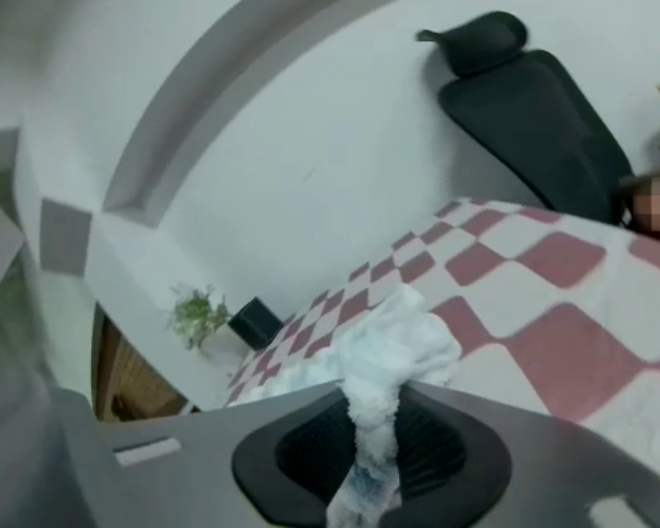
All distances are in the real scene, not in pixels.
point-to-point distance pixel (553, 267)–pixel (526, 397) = 0.127 m
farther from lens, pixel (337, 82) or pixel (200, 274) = pixel (200, 274)
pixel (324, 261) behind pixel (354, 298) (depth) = 0.231 m
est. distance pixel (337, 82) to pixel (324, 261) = 0.507 m
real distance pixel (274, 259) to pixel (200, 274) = 0.328 m
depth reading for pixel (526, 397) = 0.083 m
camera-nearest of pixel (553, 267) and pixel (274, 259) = pixel (553, 267)
